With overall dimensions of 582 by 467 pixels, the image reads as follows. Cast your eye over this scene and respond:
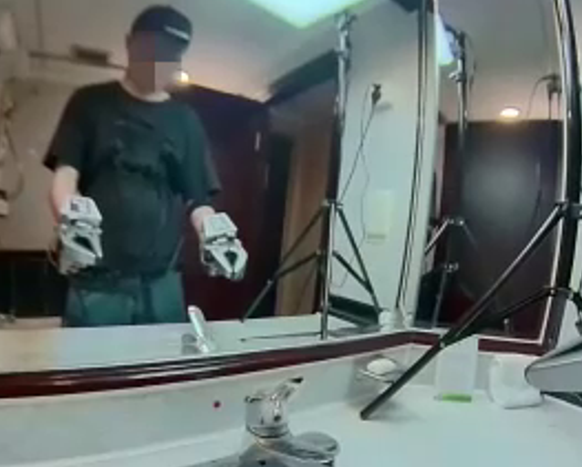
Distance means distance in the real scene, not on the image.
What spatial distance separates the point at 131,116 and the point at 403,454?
1087 millimetres

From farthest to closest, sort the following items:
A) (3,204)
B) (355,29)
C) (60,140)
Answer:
(3,204), (355,29), (60,140)

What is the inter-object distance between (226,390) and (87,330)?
1.874 feet

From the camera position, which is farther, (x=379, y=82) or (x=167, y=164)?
(x=379, y=82)

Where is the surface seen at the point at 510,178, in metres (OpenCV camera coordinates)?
(0.640, -0.178, 0.917)

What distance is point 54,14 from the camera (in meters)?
1.387

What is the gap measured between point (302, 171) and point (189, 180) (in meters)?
1.199

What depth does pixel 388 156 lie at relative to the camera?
1149 millimetres

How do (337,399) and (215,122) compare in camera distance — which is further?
(215,122)

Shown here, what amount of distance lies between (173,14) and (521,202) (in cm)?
116.8

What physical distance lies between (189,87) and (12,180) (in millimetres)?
1119

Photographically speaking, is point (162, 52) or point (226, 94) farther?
point (226, 94)

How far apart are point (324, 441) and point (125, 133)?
96.1 centimetres

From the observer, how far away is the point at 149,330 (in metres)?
0.870

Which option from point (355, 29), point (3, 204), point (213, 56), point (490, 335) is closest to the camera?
point (490, 335)

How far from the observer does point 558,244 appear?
0.672 meters

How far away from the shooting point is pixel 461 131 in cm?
100.0

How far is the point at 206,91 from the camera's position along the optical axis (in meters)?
1.942

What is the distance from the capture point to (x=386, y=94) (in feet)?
3.853

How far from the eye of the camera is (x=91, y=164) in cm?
89.5

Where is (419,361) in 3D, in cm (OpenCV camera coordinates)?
(22.1, 21.0, 52.4)

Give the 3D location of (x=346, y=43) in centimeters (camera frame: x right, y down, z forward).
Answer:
(16.8, -56.4, 95.5)

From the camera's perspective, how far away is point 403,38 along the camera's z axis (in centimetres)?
110.1
